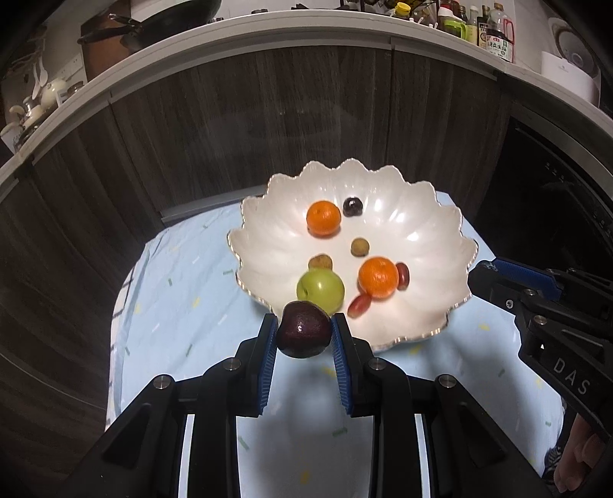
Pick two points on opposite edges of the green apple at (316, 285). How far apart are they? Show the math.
Real span ≈ 4.7 cm
Opposite edges: (300, 277), (343, 299)
Span in pixels = sqrt((343 - 300)^2 + (299 - 277)^2) = 48 px
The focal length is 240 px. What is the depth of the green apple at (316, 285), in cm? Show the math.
Depth = focal length * real span / span in pixels = 240 * 4.7 / 48 = 23.5 cm
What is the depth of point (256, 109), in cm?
38.6
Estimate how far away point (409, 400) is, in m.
0.058
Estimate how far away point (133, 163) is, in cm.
39.3
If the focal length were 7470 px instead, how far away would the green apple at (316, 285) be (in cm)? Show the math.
Depth = focal length * real span / span in pixels = 7470 * 4.7 / 48 = 731.4 cm
